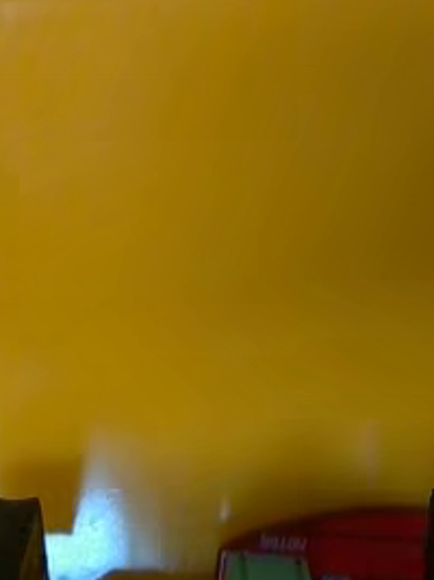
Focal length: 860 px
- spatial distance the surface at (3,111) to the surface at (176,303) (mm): 31
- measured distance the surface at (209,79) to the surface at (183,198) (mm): 15
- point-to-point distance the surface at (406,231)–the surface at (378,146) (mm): 11
